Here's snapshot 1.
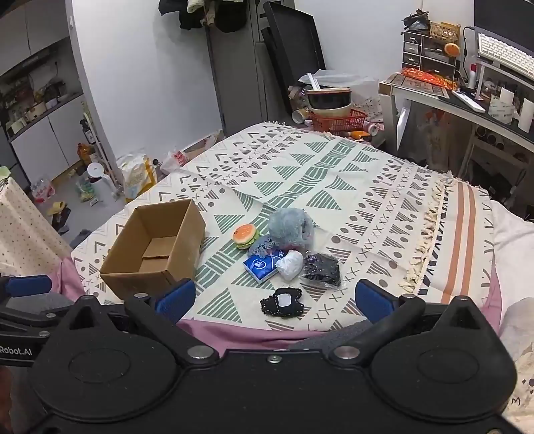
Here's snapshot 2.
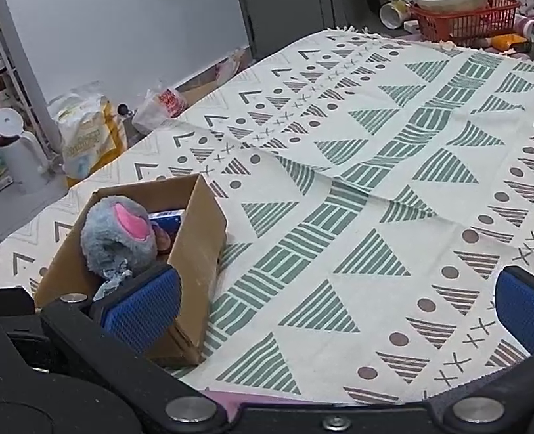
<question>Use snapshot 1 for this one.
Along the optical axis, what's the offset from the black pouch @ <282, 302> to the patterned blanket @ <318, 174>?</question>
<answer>0.278 m behind.</answer>
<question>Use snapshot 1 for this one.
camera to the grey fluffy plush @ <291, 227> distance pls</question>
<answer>0.412 m.</answer>
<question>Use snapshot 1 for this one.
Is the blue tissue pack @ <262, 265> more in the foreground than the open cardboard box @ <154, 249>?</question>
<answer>yes</answer>
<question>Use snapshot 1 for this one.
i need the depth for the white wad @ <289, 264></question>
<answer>Somewhere near 0.404 m.</answer>
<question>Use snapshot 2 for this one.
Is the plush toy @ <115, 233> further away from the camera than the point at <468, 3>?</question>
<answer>no</answer>
